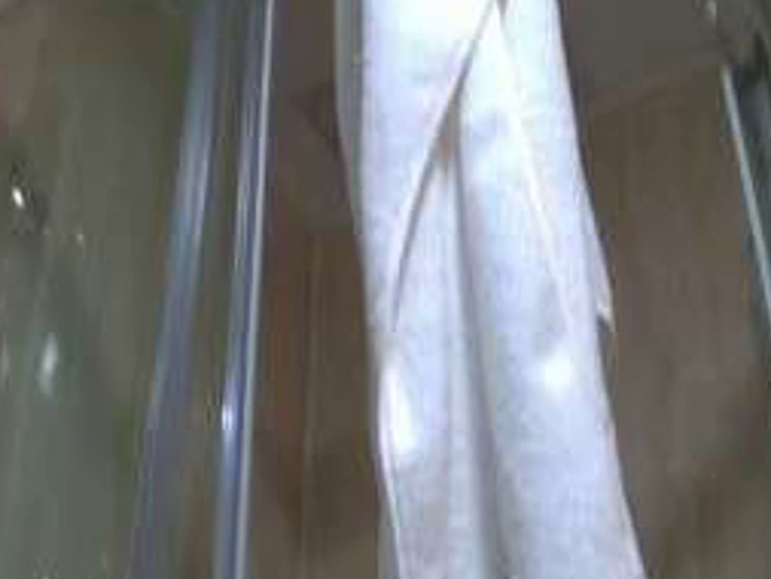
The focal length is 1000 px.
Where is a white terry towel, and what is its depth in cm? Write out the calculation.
Location: (489, 300)
Opposite edges: (358, 233), (593, 219)
Apparent size = sqrt((593 - 358)^2 + (233 - 219)^2) = 235 px
Actual size ≈ 14.7 cm
Depth = focal length * actual size / apparent size = 1000 * 14.7 / 235 = 62.6 cm
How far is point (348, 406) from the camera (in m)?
1.709
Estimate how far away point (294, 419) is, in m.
1.696
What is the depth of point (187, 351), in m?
0.754
